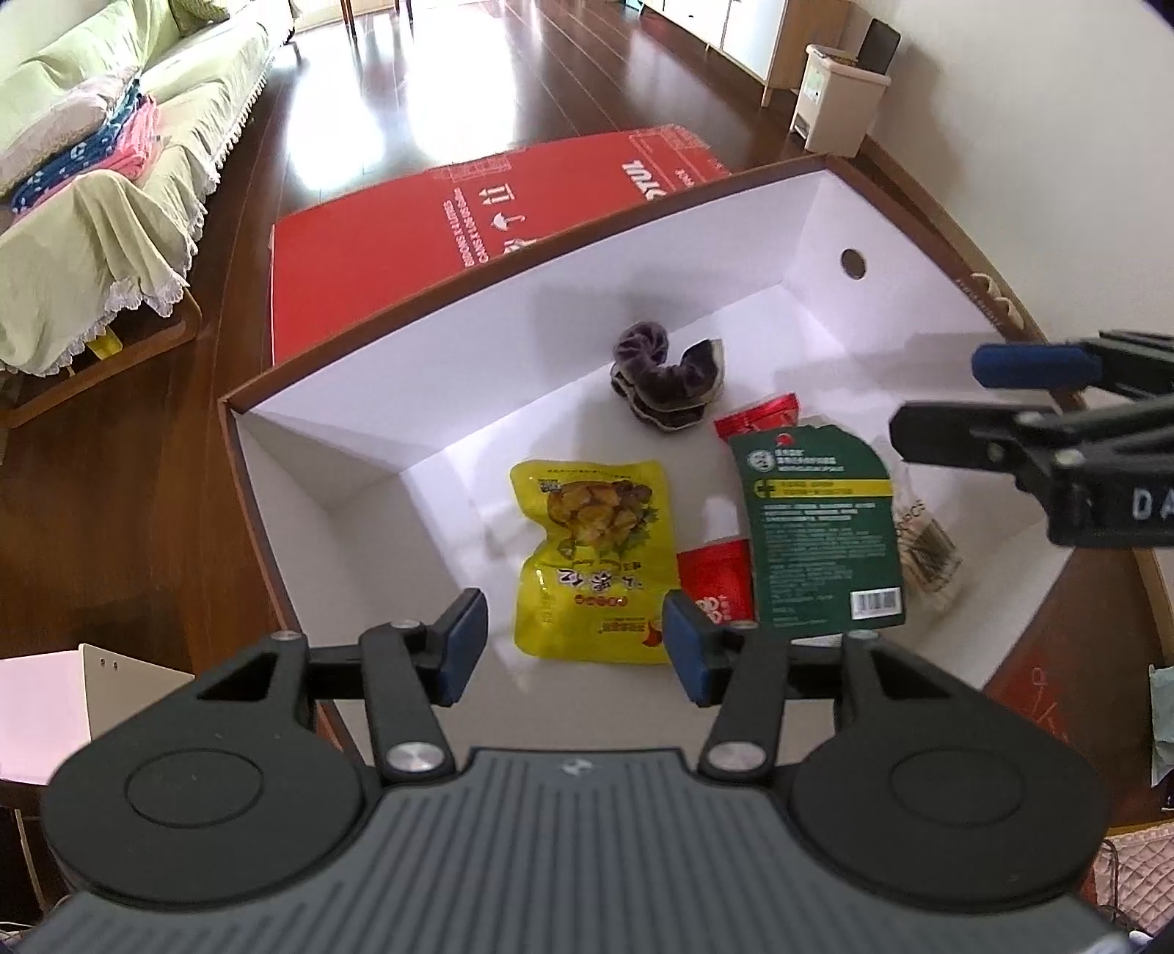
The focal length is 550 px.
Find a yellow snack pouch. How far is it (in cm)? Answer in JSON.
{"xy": [596, 581], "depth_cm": 24.9}
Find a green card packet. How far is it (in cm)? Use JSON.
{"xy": [817, 488], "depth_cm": 25.0}
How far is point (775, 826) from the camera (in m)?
0.05
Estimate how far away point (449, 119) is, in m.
1.64
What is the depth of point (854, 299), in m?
0.30
